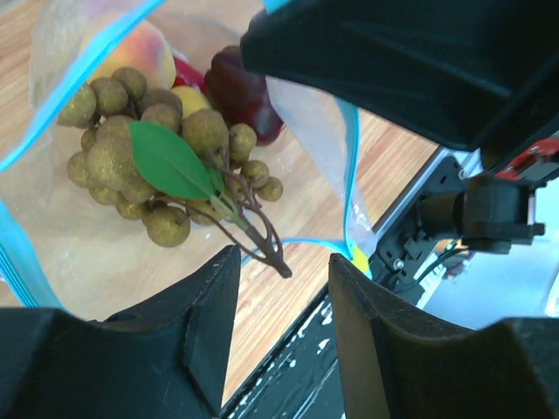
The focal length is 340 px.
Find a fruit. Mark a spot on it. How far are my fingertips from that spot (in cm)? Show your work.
Where the fingertips would meet: pixel (283, 255), depth ≈ 14.9 cm
Fruit: pixel (79, 111), depth ≈ 17.9 cm
Forward = object depth - fingertip depth = 17.9 - 14.9 = 3.0 cm
Right of the fingertips ≈ -10.8 cm
Down from the fingertips ≈ -7.2 cm
Total distance = √(forward² + right² + down²) = √(3.0² + (-10.8)² + (-7.2)²) = 13.3 cm
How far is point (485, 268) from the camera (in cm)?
52.9
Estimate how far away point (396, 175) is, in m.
0.459
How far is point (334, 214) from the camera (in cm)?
41.2
